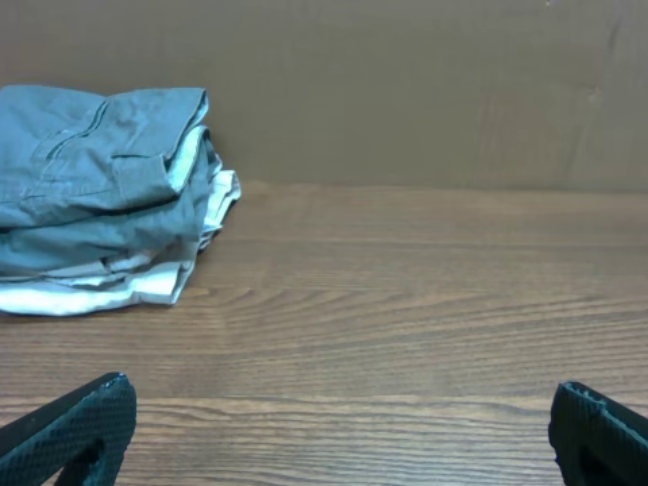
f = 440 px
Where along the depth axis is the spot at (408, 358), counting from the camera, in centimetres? 33 cm
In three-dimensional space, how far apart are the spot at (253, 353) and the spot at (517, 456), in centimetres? 19 cm
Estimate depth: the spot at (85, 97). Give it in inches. 19 in
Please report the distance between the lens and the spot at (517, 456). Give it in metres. 0.26 m
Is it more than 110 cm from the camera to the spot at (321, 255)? no
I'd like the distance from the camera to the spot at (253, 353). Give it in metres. 0.33 m
